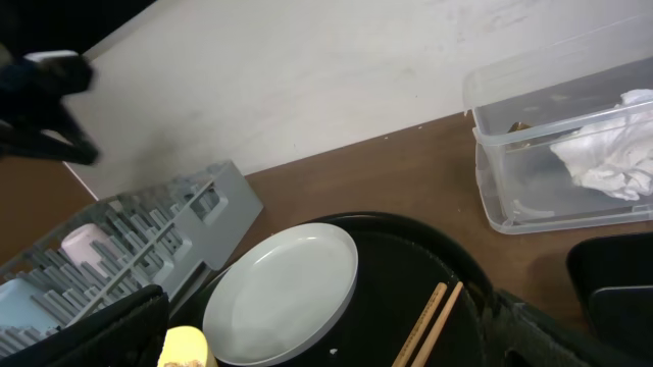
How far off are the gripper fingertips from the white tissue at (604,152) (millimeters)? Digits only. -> 278
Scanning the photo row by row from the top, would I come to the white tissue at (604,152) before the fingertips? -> yes
